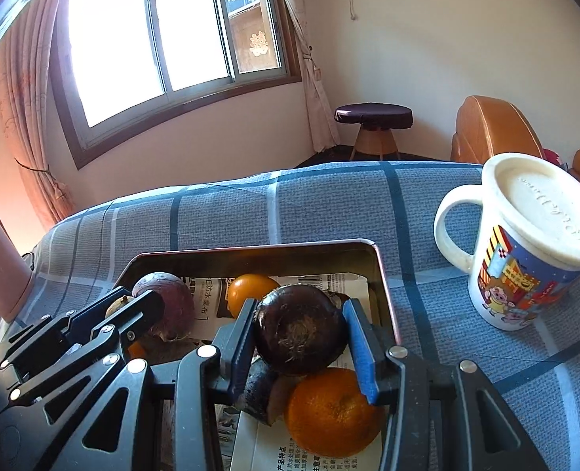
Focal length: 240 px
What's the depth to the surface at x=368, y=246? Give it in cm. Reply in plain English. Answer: Along the camera's viewing axis, the surface at x=368, y=246 is 15.0 cm out.
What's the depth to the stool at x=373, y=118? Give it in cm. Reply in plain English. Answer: Along the camera's viewing axis, the stool at x=373, y=118 is 149.0 cm out.
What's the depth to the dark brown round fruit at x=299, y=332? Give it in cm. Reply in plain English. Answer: Along the camera's viewing axis, the dark brown round fruit at x=299, y=332 is 9.4 cm out.
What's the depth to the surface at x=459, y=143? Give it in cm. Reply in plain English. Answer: Along the camera's viewing axis, the surface at x=459, y=143 is 124.0 cm out.
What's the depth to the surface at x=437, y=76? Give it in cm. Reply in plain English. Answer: Along the camera's viewing axis, the surface at x=437, y=76 is 142.3 cm out.
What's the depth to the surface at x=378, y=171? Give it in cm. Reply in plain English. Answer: Along the camera's viewing axis, the surface at x=378, y=171 is 19.8 cm out.
